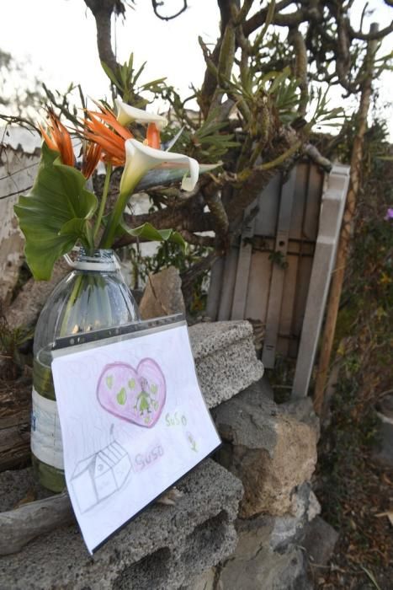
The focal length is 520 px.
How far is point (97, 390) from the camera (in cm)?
63.6
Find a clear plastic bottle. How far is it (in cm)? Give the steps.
Position in the image: (70, 318)
Edges: (39, 481), (102, 250)
Span in the image = sqrt((102 - 39)^2 + (481 - 250)^2) = 239 px
Actual span ≈ 32.2 cm
Depth = focal length * actual span / span in the image = 520 * 32.2 / 239 = 70.1 cm
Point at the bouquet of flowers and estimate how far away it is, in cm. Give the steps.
Position in the image: (71, 196)
Edges: (26, 245), (166, 119)
Span in the image = sqrt((166 - 26)^2 + (245 - 119)^2) = 188 px
Actual span ≈ 24.1 cm
Depth = focal length * actual span / span in the image = 520 * 24.1 / 188 = 66.7 cm
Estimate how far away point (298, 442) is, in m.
1.00
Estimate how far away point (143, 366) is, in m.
0.70
